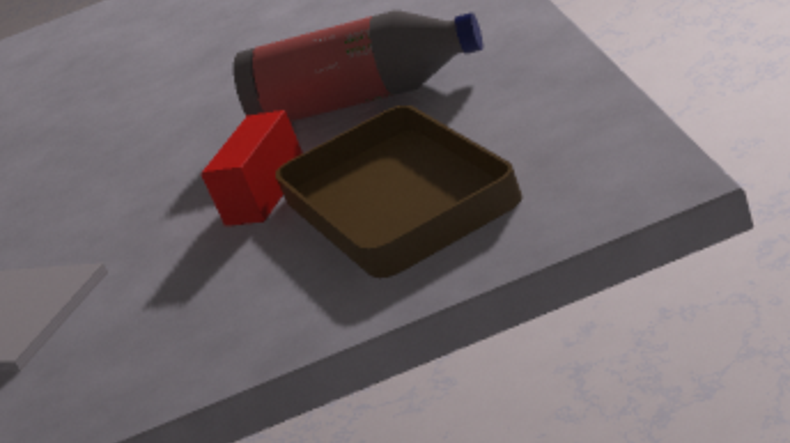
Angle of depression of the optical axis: 28°
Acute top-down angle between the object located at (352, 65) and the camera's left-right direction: 7°
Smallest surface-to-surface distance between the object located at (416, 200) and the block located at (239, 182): 0.5 centimetres
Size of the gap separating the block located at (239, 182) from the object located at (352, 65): 4.8 centimetres
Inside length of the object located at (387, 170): 16.9 centimetres
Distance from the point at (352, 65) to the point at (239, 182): 14.9 centimetres
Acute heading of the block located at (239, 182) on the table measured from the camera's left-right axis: 71°
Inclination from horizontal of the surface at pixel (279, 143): 89°
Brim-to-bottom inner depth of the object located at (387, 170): 2.0 centimetres
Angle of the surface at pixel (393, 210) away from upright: 90°
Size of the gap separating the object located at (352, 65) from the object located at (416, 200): 4.7 centimetres
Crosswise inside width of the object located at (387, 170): 10.7 centimetres
